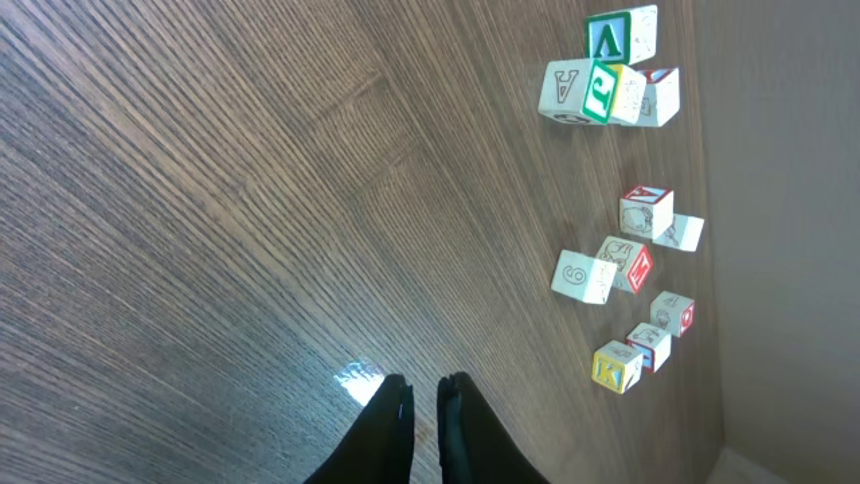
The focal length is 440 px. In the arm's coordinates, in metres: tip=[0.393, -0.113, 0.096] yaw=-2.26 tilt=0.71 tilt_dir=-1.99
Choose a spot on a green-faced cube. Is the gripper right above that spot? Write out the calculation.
Green-faced cube: at (622, 28)
Where the gripper would land: (257, 267)
Error right in the picture ≈ 0.210 m
Error up in the picture ≈ 0.110 m
Picture right, in the arm's axes = (cos(yaw), sin(yaw)) = (cos(-2.26), sin(-2.26)) = (-0.636, -0.772)
Picture up, in the arm's axes = (-sin(yaw), cos(yaw)) = (0.772, -0.636)
Move = error right * picture right + error up * picture up = 0.210 * (-0.636, -0.772) + 0.110 * (0.772, -0.636) = (-0.049, -0.232) m
New position = tip + move = (0.393, -0.113) + (-0.049, -0.232) = (0.344, -0.345) m
Distance to move = sqrt((-0.049)^2 + (-0.232)^2) = 0.237 m
Lined up (within 0.02 m)? 0.237 >= 0.02, so no
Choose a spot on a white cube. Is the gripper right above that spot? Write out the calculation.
White cube: at (583, 276)
Where the gripper would land: (257, 267)
Error right in the picture ≈ 0.203 m
Error up in the picture ≈ -0.043 m
Picture right, in the arm's axes = (cos(yaw), sin(yaw)) = (cos(-2.26), sin(-2.26)) = (-0.636, -0.772)
Picture up, in the arm's axes = (-sin(yaw), cos(yaw)) = (0.772, -0.636)
Move = error right * picture right + error up * picture up = 0.203 * (-0.636, -0.772) + (-0.043) * (0.772, -0.636) = (-0.162, -0.129) m
New position = tip + move = (0.393, -0.113) + (-0.162, -0.129) = (0.231, -0.242) m
Distance to move = sqrt((-0.162)^2 + (-0.129)^2) = 0.207 m
Lined up (within 0.02 m)? 0.207 >= 0.02, so no
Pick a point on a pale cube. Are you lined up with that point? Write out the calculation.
Pale cube: at (673, 308)
Where the gripper would land: (257, 267)
Error right in the picture ≈ 0.379 m
Error up in the picture ≈ -0.117 m
Picture right, in the arm's axes = (cos(yaw), sin(yaw)) = (cos(-2.26), sin(-2.26)) = (-0.636, -0.772)
Picture up, in the arm's axes = (-sin(yaw), cos(yaw)) = (0.772, -0.636)
Move = error right * picture right + error up * picture up = 0.379 * (-0.636, -0.772) + (-0.117) * (0.772, -0.636) = (-0.331, -0.218) m
New position = tip + move = (0.393, -0.113) + (-0.331, -0.218) = (0.062, -0.331) m
Distance to move = sqrt((-0.331)^2 + (-0.218)^2) = 0.396 m
Lined up (within 0.02 m)? 0.396 >= 0.02, so no
